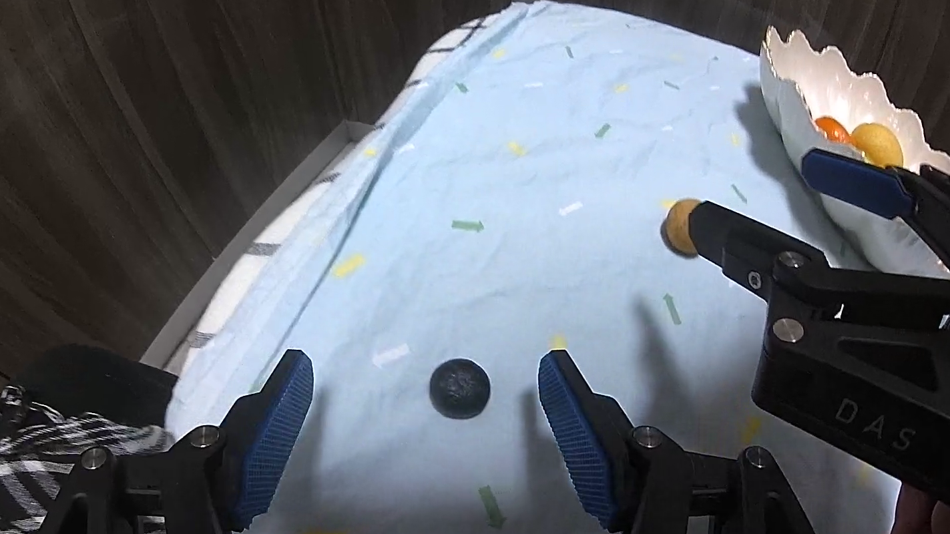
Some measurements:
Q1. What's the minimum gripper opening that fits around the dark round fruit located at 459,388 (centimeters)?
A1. 2.2 centimeters

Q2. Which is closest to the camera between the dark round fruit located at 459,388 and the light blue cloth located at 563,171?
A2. the dark round fruit

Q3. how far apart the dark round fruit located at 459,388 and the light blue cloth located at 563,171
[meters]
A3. 0.131 meters

